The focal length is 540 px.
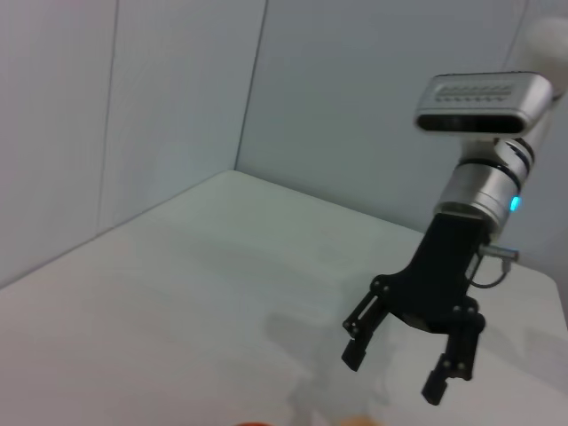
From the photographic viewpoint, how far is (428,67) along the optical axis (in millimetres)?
843

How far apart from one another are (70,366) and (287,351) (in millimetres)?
208

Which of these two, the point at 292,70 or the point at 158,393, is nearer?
the point at 158,393

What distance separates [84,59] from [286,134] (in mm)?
476

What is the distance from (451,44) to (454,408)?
0.539 m

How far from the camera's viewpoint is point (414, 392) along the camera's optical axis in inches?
21.36

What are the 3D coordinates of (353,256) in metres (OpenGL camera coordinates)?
(0.111, -0.060, -0.793)

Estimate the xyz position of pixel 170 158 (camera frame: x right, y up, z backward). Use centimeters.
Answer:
(-15.1, 8.0, -76.1)

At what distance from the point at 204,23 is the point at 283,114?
0.266 meters

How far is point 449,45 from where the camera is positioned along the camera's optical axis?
2.703 feet

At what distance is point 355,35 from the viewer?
0.863 metres

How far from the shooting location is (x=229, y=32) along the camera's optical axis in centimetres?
78.8

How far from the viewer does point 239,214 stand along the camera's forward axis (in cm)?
83.5

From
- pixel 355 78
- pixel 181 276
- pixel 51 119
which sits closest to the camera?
pixel 51 119

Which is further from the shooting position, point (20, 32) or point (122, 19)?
point (122, 19)

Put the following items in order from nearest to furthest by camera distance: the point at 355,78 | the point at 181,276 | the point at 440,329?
the point at 440,329 → the point at 181,276 → the point at 355,78

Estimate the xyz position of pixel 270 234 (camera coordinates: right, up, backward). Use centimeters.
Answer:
(-1.1, -2.9, -79.2)

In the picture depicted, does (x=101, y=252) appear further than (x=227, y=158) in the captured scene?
No

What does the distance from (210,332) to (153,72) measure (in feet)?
1.023

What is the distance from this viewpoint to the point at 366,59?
869 mm

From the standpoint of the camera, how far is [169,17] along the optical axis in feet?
2.077

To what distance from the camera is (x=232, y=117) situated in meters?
0.910

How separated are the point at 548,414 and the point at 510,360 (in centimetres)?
8.2
